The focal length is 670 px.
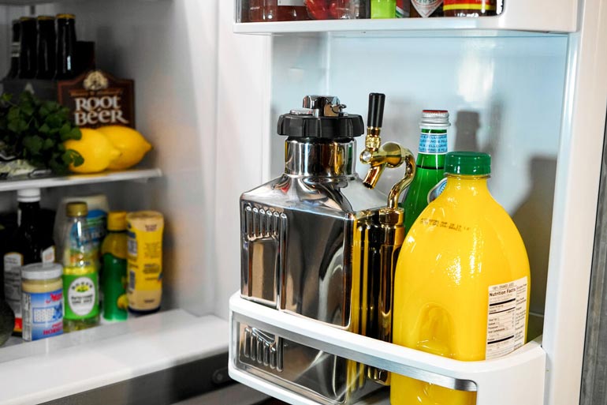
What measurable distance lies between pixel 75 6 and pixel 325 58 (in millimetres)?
806

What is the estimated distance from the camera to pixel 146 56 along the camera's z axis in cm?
151

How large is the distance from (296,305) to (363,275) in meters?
0.10

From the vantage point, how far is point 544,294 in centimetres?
89

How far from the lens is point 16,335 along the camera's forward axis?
52.1 inches

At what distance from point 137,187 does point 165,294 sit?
0.87 feet

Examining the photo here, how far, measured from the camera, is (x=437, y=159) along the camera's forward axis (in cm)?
87

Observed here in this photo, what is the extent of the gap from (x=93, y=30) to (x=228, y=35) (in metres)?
0.51

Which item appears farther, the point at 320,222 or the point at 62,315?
the point at 62,315

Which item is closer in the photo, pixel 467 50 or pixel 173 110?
pixel 467 50

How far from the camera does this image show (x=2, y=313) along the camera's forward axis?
125 centimetres

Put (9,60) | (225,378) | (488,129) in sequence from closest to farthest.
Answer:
(488,129) → (225,378) → (9,60)

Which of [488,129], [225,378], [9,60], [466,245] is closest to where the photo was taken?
[466,245]

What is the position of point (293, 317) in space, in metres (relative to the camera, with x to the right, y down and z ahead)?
(-0.01, 0.15, 0.86)

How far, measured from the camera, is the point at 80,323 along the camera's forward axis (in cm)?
140

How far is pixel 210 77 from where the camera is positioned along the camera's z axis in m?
1.34

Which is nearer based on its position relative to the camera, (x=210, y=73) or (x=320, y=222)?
(x=320, y=222)

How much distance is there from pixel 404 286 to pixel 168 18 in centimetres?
90

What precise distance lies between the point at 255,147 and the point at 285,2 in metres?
0.43

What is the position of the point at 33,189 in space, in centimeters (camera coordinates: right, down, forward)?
(-53, -3, 133)

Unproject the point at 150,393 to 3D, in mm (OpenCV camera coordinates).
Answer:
(-261, 326, 1152)

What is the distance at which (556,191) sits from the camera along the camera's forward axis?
0.76m

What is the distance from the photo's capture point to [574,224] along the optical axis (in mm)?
765
